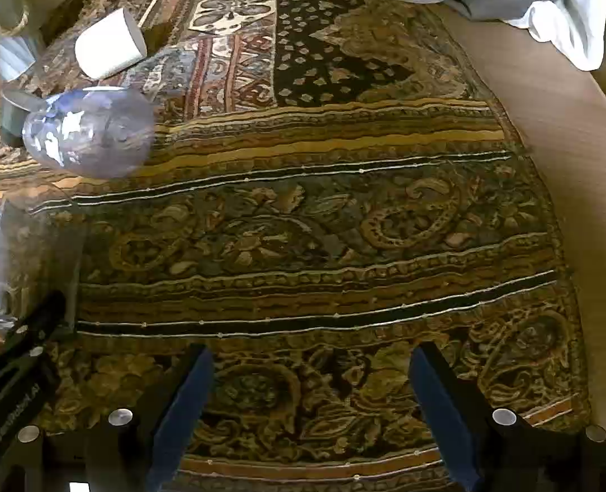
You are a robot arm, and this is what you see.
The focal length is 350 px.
Q: what depth is the surface at (198, 105) at
Measure in millimeters.
A: 264mm
Q: How distant is the surface at (239, 328) from the surface at (26, 205)? Measure in millimeters.
A: 247mm
Q: Distance of the surface at (270, 211) from the lens? Measure in millimeters.
A: 213mm
Q: how about the surface at (375, 122), is it farther than 500mm from the camera
Write 1 for yes and 0 for no.
A: 0
Q: Judging by depth only, is the surface at (239, 328) nearer to the viewer than the surface at (26, 205)? Write 1 for yes and 0 for no.
A: 1
Q: Give an estimate of the distance between the surface at (124, 175) and the surface at (198, 105). Measure in millimeters.
A: 86mm
Q: What depth would a depth sensor at the camera report for the surface at (124, 175)? Measure in millimeters.
A: 231mm
Q: Work out how far the surface at (276, 141) is from the camera's viewpoint. Measure in millimeters.
A: 237mm
